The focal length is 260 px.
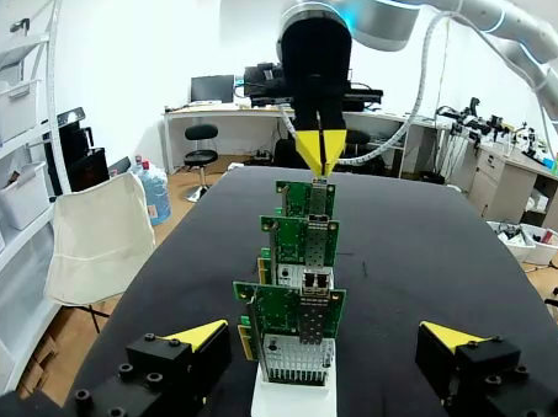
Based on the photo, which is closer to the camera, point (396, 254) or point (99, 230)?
point (396, 254)

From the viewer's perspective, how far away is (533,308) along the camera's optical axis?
24.3 centimetres

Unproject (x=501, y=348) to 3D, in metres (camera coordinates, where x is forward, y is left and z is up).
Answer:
(0.051, -0.070, -0.045)

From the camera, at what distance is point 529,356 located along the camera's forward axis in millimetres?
177

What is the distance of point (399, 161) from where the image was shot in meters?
2.58

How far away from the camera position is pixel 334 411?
0.596ft

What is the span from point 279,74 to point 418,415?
406 mm

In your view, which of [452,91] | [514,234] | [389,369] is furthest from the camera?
[452,91]

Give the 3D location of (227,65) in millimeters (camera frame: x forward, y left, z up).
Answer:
(2780, 687, 1732)

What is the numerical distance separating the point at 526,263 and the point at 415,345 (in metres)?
2.10

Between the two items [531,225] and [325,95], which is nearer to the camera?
[325,95]

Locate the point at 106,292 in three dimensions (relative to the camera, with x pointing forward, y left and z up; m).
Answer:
(0.849, 0.722, -0.312)

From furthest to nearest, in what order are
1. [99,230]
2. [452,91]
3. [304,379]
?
1. [452,91]
2. [99,230]
3. [304,379]

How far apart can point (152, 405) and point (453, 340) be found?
0.10 meters

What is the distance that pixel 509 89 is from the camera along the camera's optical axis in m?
1.96

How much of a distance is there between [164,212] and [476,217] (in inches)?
78.65

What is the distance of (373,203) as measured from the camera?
22.07 inches

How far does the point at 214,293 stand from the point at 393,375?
0.24 m

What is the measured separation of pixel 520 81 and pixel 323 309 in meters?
3.75

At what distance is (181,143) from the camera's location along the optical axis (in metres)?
2.90

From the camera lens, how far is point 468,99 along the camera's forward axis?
88.17 inches

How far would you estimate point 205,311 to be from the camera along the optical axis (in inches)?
11.85

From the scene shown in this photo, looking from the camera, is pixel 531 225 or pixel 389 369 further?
pixel 531 225
